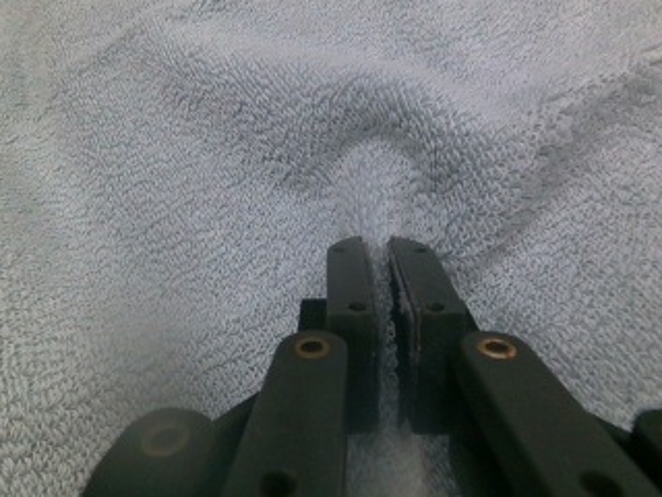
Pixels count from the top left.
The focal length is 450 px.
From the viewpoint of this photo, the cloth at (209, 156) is 15.7 cm away.
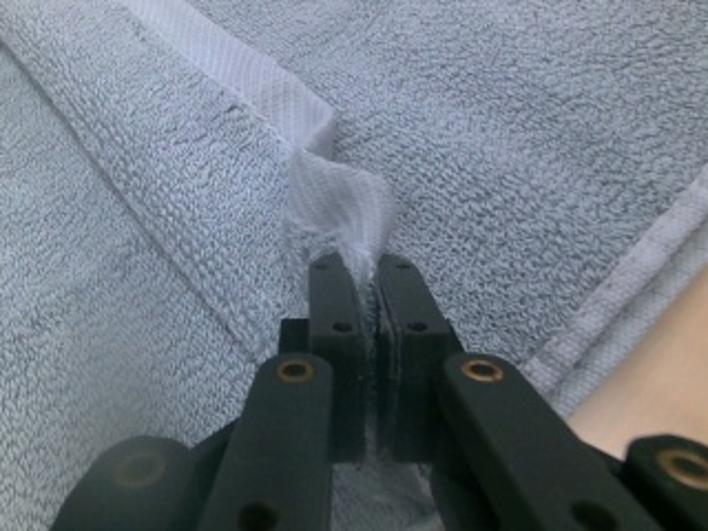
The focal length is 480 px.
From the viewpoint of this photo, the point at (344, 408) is 7.8 cm away.
